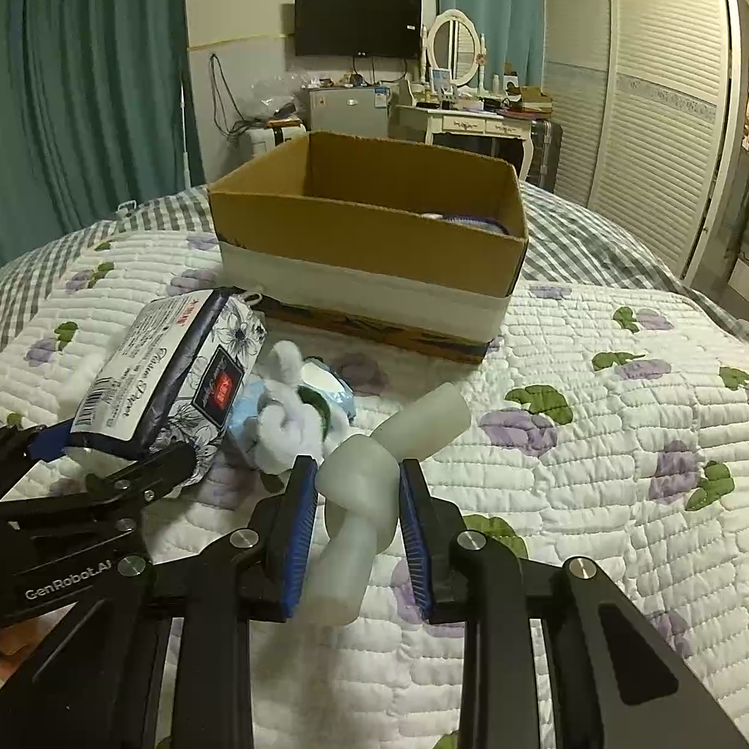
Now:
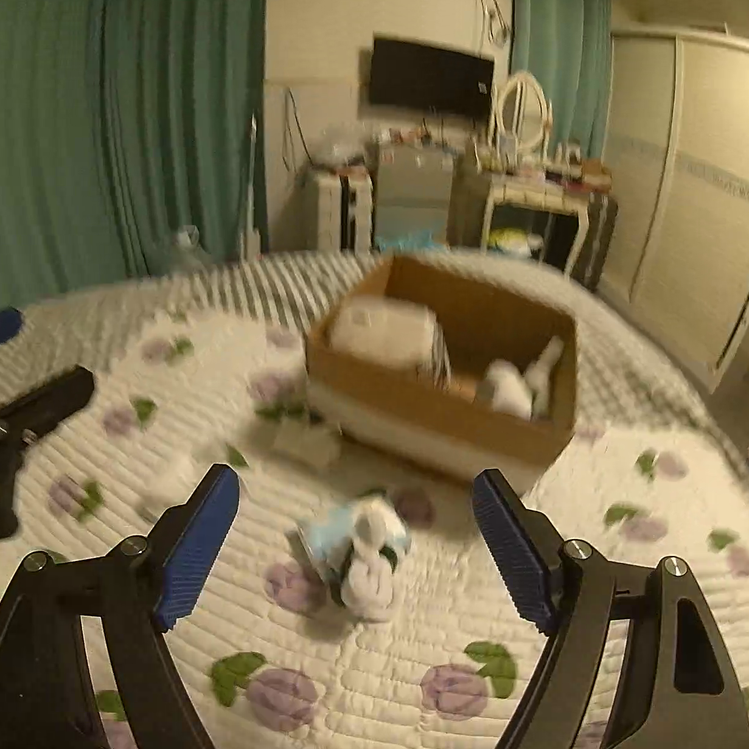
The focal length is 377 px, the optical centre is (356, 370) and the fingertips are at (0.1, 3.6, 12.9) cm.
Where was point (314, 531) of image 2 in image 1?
[235, 409]
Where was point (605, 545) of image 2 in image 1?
[600, 390]
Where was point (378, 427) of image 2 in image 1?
[300, 283]
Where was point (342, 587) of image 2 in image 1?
[255, 447]
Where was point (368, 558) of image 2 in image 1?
[283, 402]
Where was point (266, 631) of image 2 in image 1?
[183, 532]
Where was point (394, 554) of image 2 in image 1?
[324, 404]
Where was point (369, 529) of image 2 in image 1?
[280, 363]
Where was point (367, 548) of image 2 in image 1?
[280, 387]
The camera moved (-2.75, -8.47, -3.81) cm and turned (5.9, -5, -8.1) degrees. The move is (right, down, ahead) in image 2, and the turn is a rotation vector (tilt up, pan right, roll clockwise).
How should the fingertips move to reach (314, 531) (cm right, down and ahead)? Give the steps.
In image 1: (235, 409)
Lens distortion: too large to triangulate
Estimated depth ~ 26.1 cm
Right of the camera ~ -3.1 cm
Down from the camera ~ 12.0 cm
Offset = (right, down, depth) - fingertips = (-3.1, 12.0, 26.1) - (0.1, 3.6, 12.9) = (-3.2, 8.4, 13.2) cm
Between the fingers? no
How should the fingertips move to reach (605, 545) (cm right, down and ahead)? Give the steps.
In image 1: (600, 390)
Lens distortion: too large to triangulate
Estimated depth ~ 23.6 cm
Right of the camera ~ 20.7 cm
Down from the camera ~ 14.5 cm
Offset = (right, down, depth) - fingertips = (20.7, 14.5, 23.6) - (0.1, 3.6, 12.9) = (20.6, 10.9, 10.7) cm
Between the fingers? no
